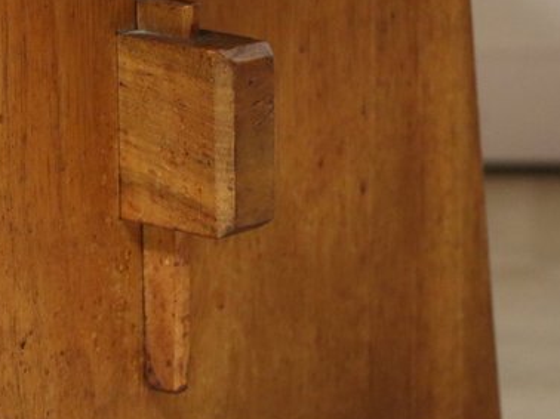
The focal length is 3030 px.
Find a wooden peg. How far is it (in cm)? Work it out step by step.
Pixel: (190, 159)
Edge pixels: (172, 390), (196, 8)
Size in the image = sqrt((196 - 172)^2 + (390 - 8)^2) = 383 px
Physical size: about 13.5 cm
Distance = focal length * physical size / size in the image = 3030 * 13.5 / 383 = 106.8 cm
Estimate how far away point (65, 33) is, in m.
1.07
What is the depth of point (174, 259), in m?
1.10
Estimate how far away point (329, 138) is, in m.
1.18
